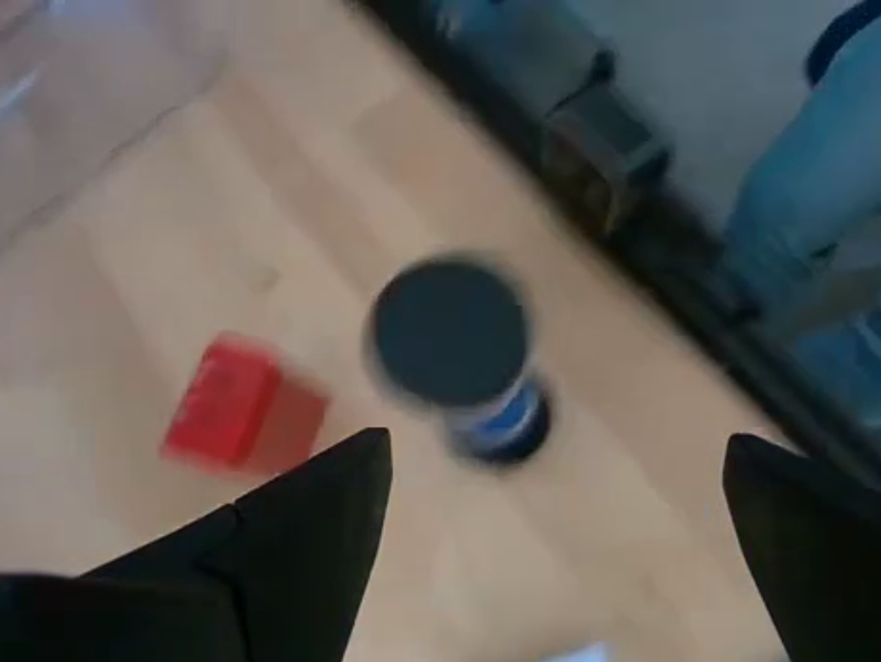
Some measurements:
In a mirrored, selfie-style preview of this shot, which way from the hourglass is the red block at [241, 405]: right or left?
right
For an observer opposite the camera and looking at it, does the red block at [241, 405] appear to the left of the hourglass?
no
